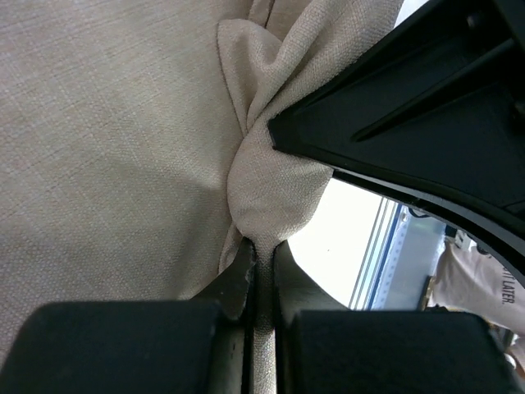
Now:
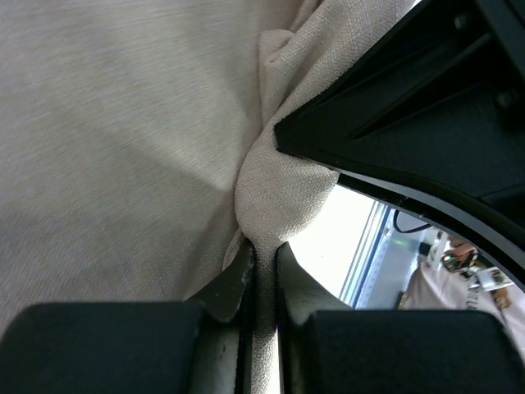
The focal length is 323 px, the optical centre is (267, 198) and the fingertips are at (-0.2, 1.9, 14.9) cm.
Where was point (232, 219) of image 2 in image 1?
[225, 218]
